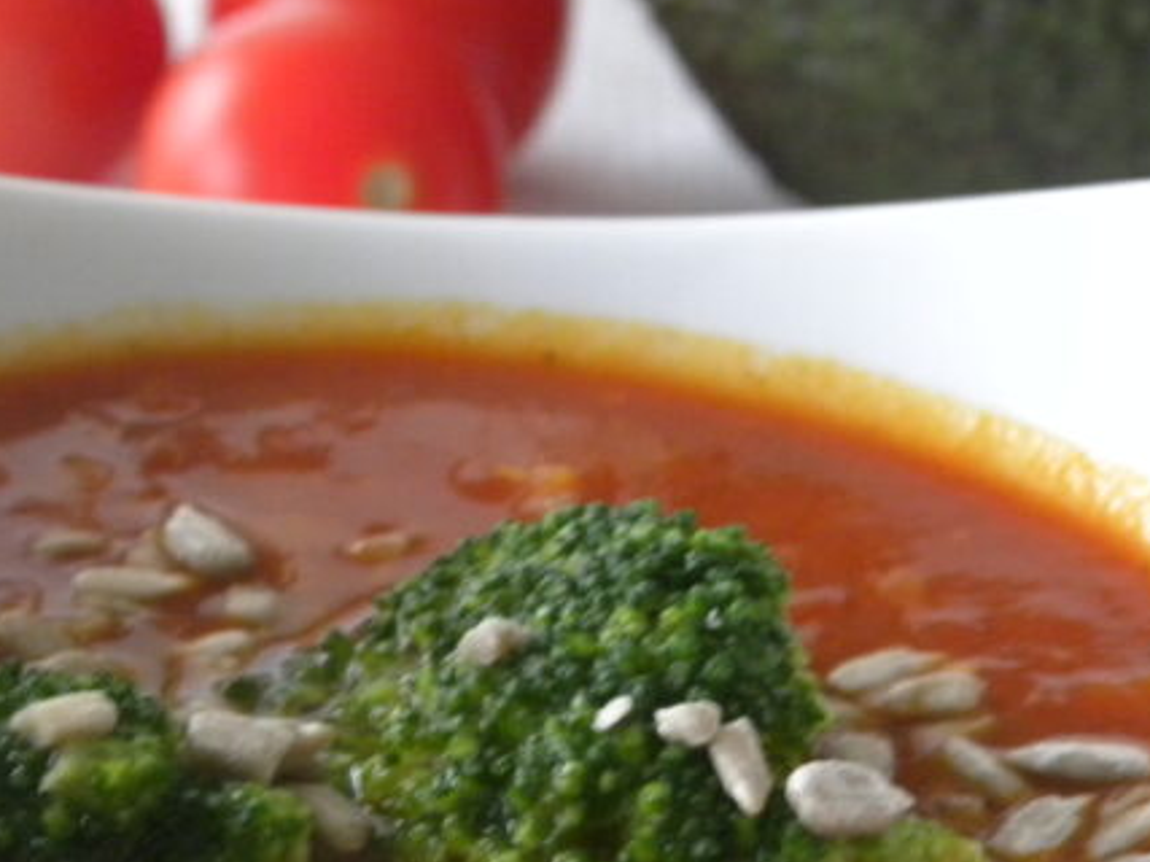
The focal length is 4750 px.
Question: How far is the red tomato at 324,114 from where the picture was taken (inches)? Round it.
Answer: 17 in

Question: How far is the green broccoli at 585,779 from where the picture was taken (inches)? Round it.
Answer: 12 in

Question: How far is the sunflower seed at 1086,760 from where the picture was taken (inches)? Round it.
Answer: 12 in

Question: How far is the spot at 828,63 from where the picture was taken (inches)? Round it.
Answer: 17 in

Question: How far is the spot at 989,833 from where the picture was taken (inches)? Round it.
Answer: 12 in

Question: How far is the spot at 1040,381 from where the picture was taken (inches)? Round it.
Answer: 14 in

